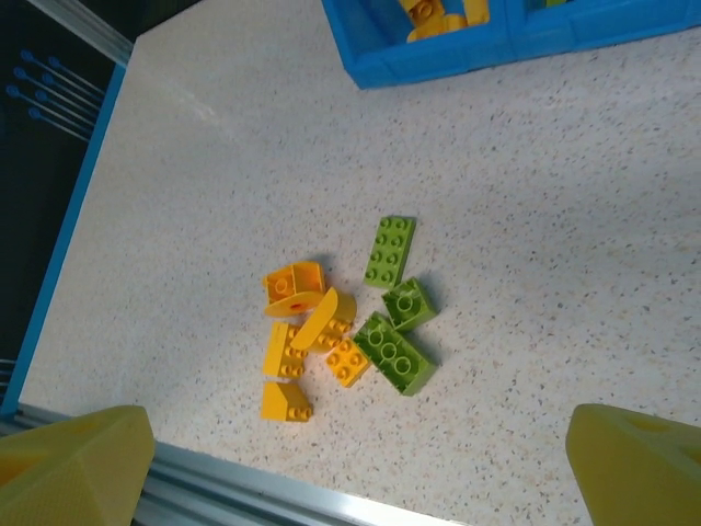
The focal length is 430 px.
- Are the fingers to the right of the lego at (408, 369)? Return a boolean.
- false
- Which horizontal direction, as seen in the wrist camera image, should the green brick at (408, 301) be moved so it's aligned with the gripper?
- left
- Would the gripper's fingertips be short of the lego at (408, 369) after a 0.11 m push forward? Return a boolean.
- true
